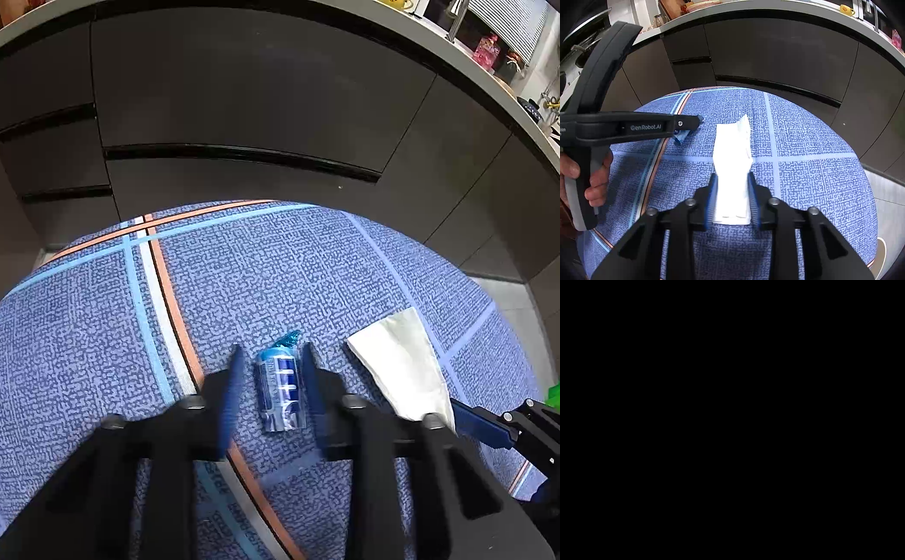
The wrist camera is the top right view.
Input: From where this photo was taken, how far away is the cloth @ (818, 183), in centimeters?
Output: Roughly 11.2 centimeters
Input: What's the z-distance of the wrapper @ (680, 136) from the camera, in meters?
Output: Roughly 0.159 meters
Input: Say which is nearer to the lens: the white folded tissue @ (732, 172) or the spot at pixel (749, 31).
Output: The white folded tissue @ (732, 172)
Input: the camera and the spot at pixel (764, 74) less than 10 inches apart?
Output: Nope
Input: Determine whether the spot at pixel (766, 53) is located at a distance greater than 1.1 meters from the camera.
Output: Nope
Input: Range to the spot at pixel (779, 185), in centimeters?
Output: Roughly 11.9 centimeters
